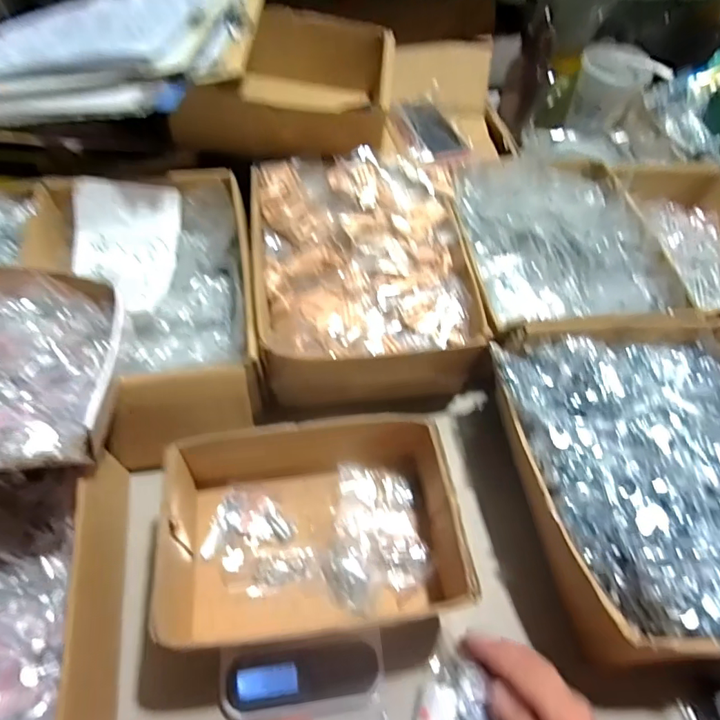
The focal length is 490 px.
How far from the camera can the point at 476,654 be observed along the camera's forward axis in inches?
17.36

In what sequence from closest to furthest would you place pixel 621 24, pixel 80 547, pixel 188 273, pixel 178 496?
pixel 80 547 < pixel 178 496 < pixel 188 273 < pixel 621 24

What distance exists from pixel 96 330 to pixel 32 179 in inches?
12.34

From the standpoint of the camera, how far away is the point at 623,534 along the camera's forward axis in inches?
16.02

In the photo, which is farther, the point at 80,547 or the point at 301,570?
the point at 301,570

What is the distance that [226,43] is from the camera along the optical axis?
0.59 metres

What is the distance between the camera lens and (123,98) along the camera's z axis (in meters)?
0.55

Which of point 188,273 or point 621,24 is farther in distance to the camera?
point 621,24

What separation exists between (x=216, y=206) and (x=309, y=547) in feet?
1.58

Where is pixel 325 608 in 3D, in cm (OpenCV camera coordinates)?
(-3.2, 23.4, 45.8)

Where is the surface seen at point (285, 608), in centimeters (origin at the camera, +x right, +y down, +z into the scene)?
(-7.0, 23.3, 45.6)

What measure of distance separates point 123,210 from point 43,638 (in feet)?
1.60

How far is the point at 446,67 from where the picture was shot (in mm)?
799

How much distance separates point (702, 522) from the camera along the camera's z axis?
0.41 m

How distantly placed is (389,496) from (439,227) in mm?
347

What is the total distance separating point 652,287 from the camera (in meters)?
0.63

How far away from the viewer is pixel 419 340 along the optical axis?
0.58 metres

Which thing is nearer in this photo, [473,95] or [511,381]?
[511,381]

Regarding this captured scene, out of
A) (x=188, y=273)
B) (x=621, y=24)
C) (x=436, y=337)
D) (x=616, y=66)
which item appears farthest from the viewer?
(x=621, y=24)

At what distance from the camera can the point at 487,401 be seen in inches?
24.77

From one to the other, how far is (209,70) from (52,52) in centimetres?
24.0

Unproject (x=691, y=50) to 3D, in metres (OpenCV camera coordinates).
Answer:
(0.693, -0.647, 1.016)

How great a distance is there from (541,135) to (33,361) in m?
0.89
